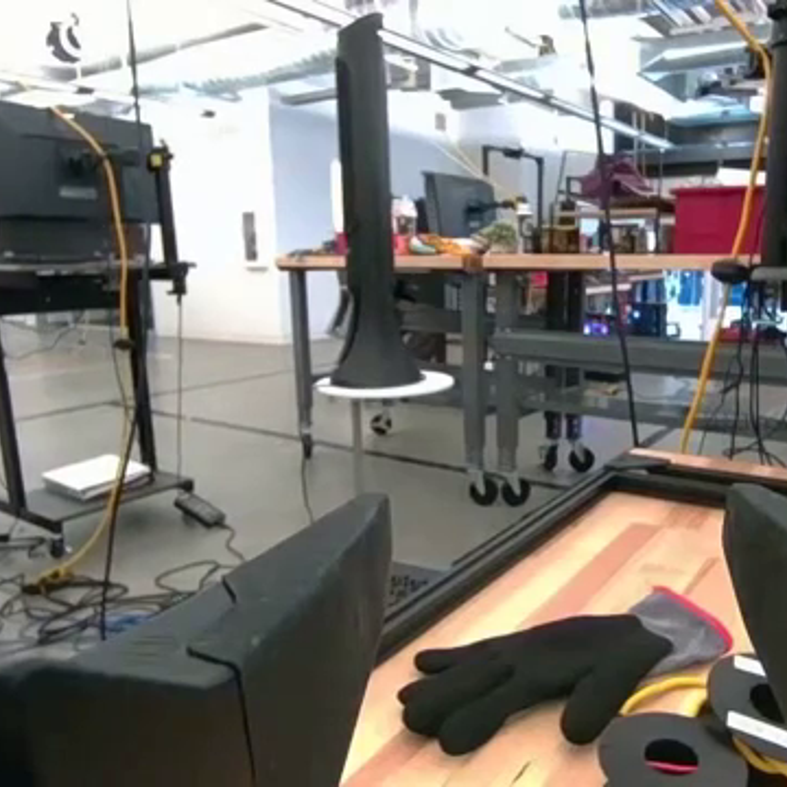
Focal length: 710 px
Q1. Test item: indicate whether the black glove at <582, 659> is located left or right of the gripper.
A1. Going by the photo, right.

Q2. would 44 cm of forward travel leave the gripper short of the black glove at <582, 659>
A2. no

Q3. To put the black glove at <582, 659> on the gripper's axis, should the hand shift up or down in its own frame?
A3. It's down in the gripper's frame.

